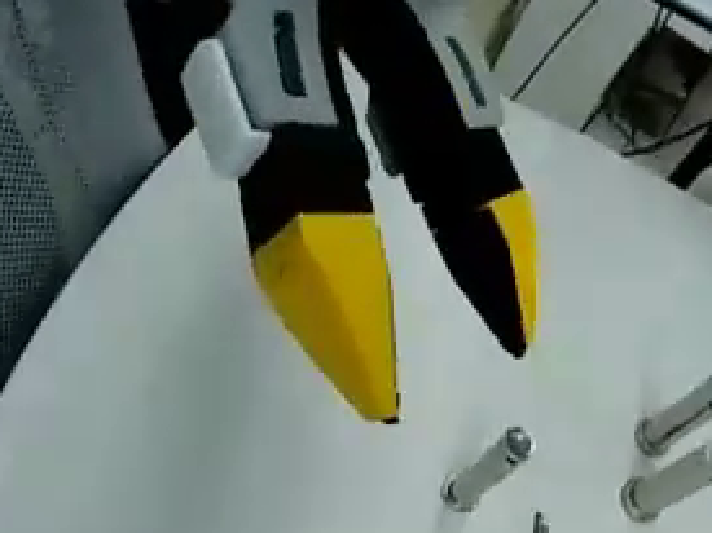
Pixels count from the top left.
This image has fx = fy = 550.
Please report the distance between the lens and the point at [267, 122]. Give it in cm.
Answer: about 11.5cm
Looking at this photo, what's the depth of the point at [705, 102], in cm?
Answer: about 173.2cm
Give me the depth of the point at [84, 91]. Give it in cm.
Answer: about 28.5cm
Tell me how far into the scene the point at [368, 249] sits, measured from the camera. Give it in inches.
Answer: about 4.7in
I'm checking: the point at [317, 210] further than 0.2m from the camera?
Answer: nope
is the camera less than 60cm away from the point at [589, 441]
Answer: yep
